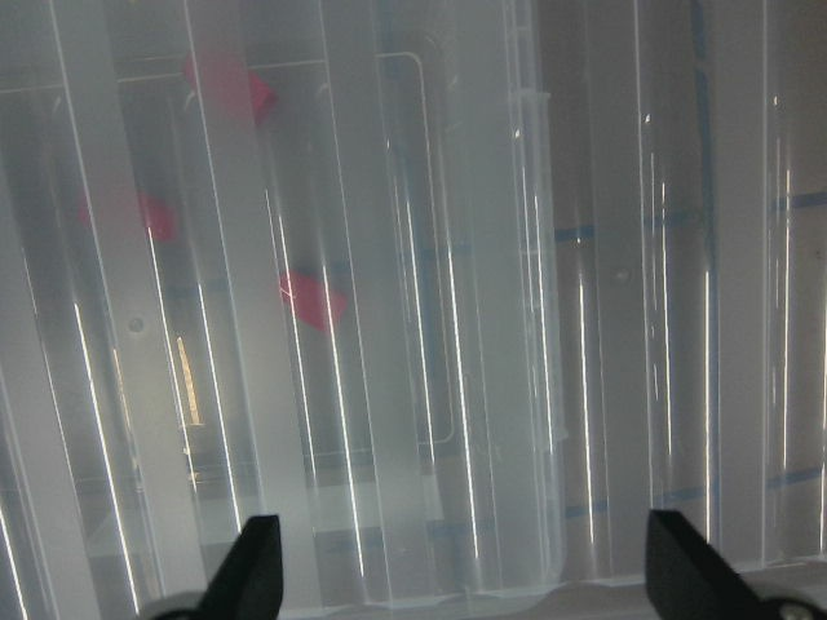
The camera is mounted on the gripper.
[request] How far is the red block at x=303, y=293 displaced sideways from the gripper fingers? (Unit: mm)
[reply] 102 to the left
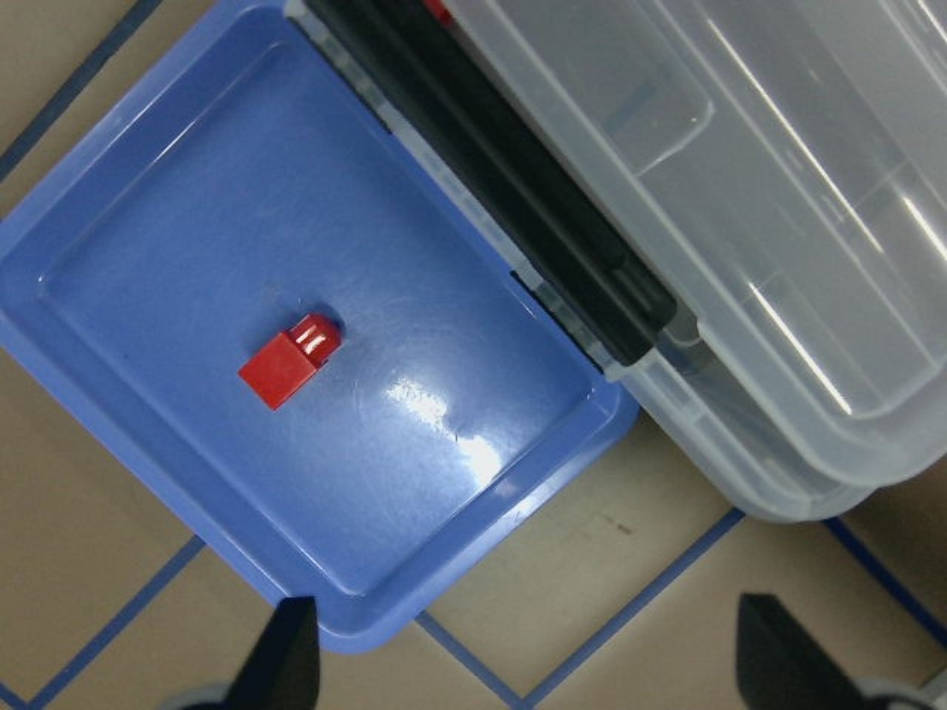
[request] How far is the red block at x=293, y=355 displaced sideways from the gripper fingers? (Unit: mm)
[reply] 118 to the left
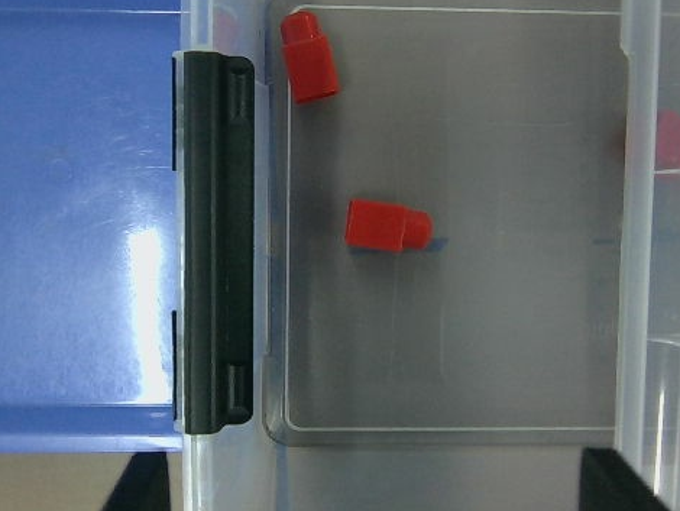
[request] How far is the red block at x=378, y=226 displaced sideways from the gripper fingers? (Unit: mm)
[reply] 22 to the right
